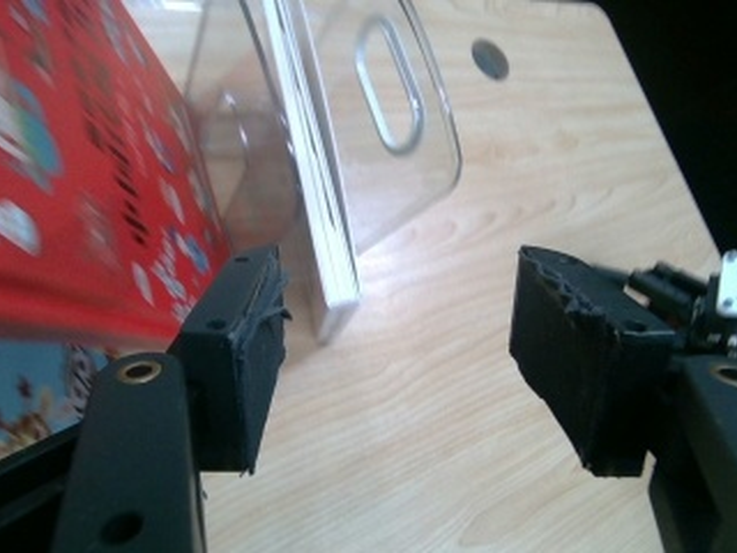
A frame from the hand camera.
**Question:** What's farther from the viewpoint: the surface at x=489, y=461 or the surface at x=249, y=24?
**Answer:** Looks like the surface at x=489, y=461.

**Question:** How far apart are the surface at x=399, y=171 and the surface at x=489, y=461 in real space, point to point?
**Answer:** I get 23.0cm.

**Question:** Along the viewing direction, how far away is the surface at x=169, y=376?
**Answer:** Depth: 6.8cm.

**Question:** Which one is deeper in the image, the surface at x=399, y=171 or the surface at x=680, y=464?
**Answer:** It's the surface at x=399, y=171.

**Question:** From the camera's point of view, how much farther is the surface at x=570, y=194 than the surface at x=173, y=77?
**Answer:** by 16.2cm

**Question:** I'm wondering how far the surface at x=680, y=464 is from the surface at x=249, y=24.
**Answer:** Approximately 24.5cm.

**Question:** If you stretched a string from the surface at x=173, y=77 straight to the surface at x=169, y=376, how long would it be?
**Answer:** Roughly 34.6cm in a straight line.

